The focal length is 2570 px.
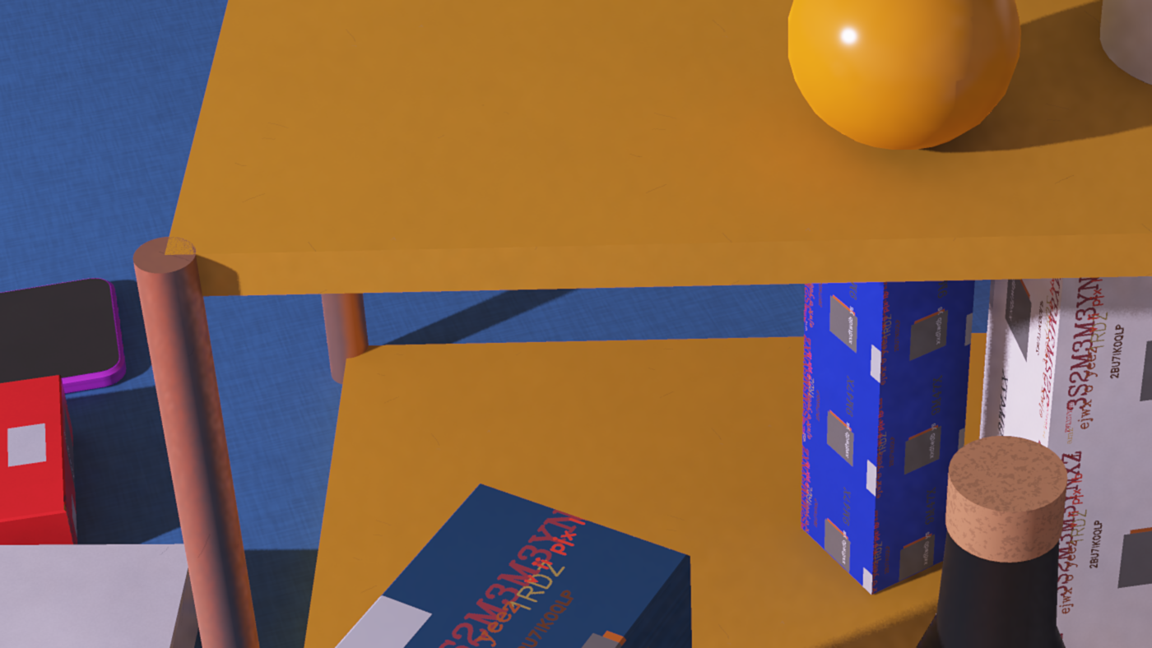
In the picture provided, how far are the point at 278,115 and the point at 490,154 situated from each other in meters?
0.066

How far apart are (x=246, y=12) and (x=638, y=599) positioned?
0.808 ft

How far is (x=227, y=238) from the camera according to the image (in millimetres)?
694

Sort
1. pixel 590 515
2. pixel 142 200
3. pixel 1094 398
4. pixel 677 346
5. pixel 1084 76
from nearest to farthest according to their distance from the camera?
pixel 1084 76 → pixel 1094 398 → pixel 590 515 → pixel 677 346 → pixel 142 200

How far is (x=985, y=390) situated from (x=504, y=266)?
9.85 inches

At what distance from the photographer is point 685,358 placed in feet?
3.450

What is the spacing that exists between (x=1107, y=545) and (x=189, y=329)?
322 millimetres

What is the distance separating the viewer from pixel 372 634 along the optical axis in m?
0.643

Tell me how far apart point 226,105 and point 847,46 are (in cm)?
18.6

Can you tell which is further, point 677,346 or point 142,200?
point 142,200

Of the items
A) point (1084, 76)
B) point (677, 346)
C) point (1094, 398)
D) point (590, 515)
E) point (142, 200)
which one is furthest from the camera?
point (142, 200)

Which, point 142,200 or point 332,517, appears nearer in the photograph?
point 332,517

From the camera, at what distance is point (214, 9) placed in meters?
1.321

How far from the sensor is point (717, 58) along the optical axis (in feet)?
2.484

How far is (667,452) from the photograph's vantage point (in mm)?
1005

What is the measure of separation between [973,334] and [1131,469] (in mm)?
239

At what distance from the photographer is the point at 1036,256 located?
684 mm

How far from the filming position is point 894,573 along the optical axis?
936mm

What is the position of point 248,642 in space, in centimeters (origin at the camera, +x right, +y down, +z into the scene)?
(-9.8, 9.5, 76.9)

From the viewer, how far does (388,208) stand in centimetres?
70.2

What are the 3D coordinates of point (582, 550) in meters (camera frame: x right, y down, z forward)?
(0.002, 0.059, 0.665)

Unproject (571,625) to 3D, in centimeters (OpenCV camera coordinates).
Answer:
(-0.1, 7.5, 64.3)
